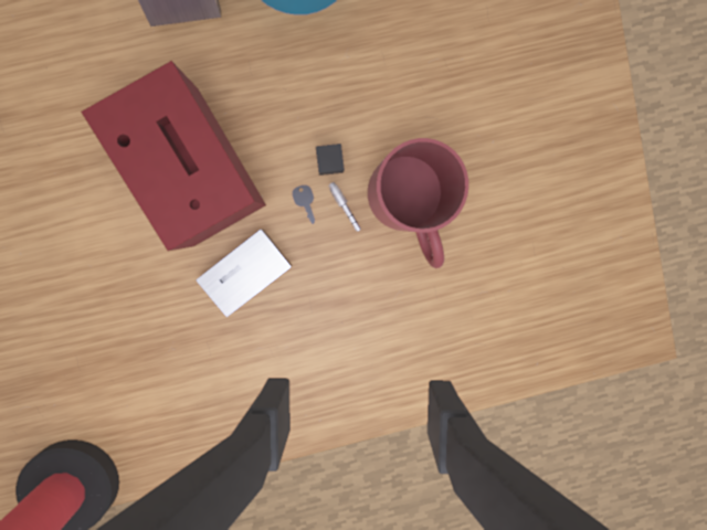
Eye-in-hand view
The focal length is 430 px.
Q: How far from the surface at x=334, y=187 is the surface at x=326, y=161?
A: 27 millimetres.
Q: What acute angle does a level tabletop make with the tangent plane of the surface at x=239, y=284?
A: 0 degrees.
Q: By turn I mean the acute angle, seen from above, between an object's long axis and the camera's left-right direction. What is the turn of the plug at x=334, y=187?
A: 59 degrees.
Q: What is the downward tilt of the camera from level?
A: 84 degrees.
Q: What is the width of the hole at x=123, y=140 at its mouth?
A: 10 millimetres.
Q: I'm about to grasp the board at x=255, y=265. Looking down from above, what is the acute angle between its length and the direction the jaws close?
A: 38 degrees.
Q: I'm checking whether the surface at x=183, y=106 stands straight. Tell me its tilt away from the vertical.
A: 90 degrees.
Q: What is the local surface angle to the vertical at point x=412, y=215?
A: 90 degrees.
